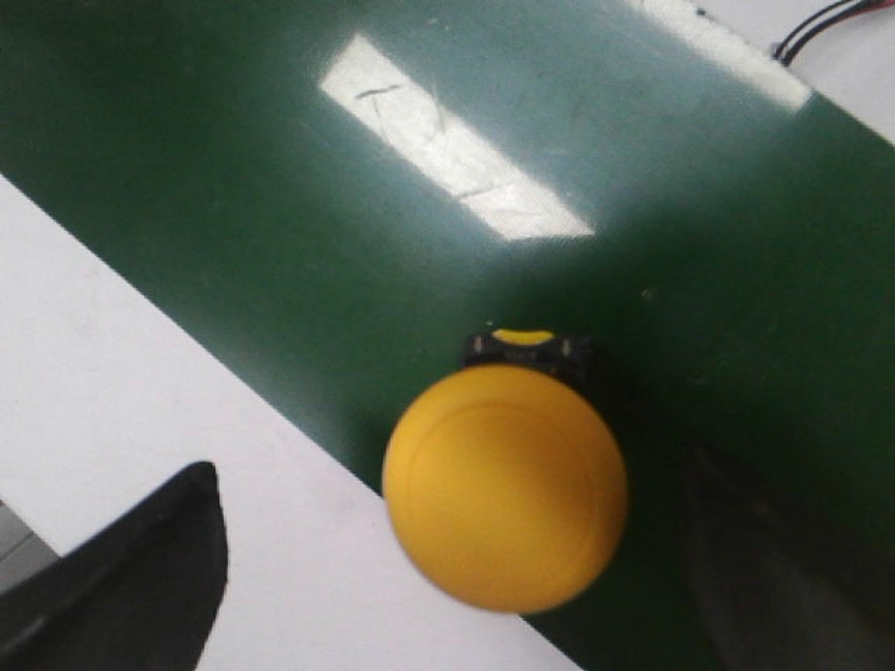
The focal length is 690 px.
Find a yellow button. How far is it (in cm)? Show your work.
Pixel: (505, 485)
Opposite edges: (416, 399), (595, 578)
Apparent span = √((595 − 416)² + (578 − 399)²) = 253 px
True span ≈ 3.9 cm
Distance from the camera = focal length × true span / apparent span = 690 × 3.9 / 253 = 10.6 cm
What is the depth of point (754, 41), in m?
0.221
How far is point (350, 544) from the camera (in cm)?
26.8
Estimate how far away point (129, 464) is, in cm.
28.4
